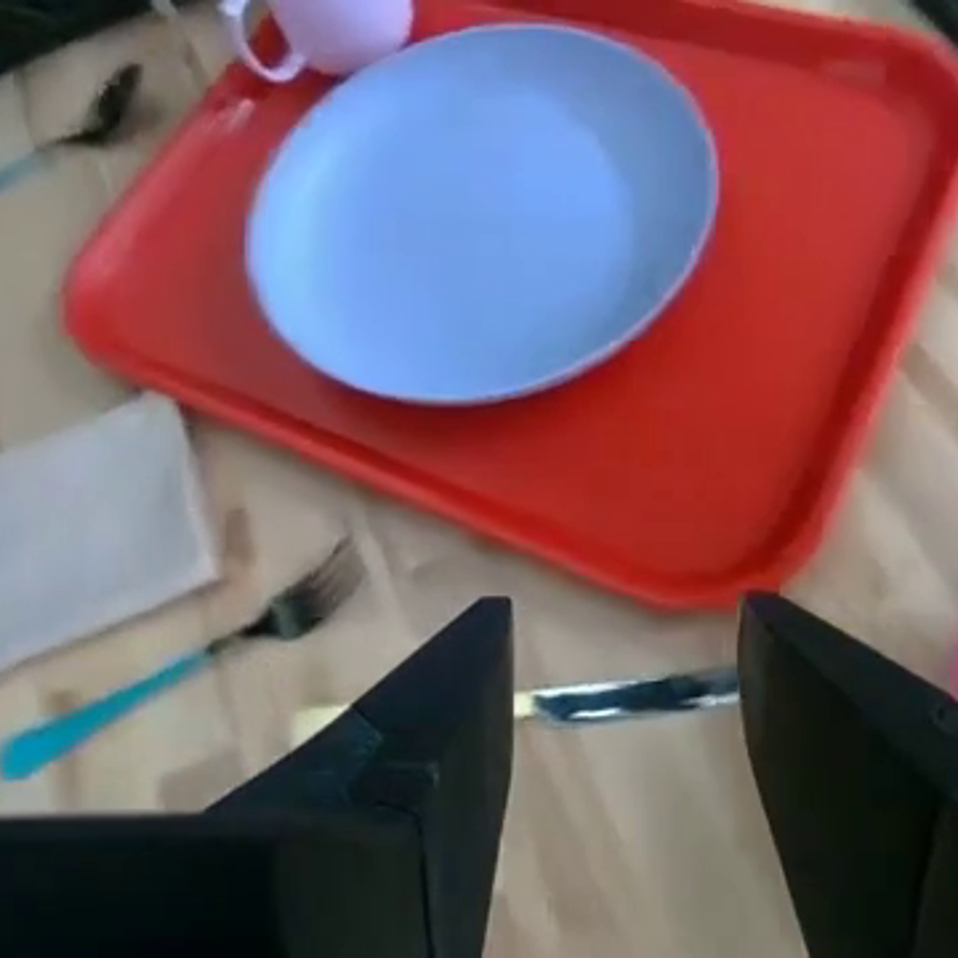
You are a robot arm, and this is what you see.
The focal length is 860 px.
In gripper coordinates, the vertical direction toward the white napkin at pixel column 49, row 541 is down.
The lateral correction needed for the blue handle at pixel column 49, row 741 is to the left.
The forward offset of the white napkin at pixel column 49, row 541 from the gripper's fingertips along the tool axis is 0.31 metres.
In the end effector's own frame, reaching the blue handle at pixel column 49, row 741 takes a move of 0.25 metres left, 0.20 metres down and 0.24 metres forward.
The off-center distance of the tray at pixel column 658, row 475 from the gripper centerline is 0.04 metres right.
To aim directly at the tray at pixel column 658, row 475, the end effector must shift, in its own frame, down.
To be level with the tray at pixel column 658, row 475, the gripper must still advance 0.29 metres.
